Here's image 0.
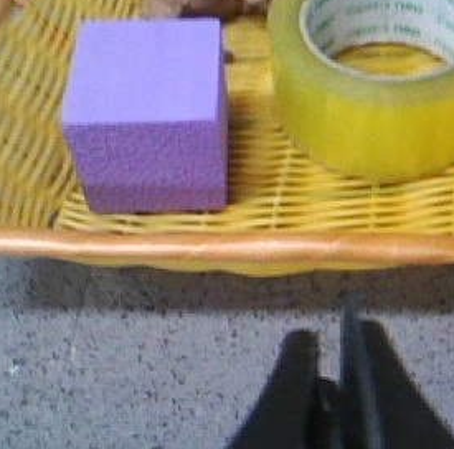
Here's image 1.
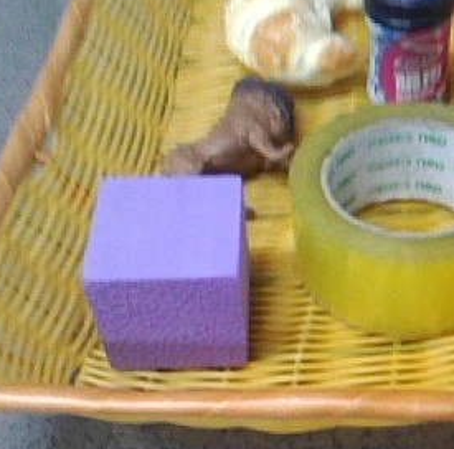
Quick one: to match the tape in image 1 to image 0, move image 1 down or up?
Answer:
Up
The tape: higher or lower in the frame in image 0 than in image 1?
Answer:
Higher
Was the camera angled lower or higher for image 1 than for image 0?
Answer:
Higher
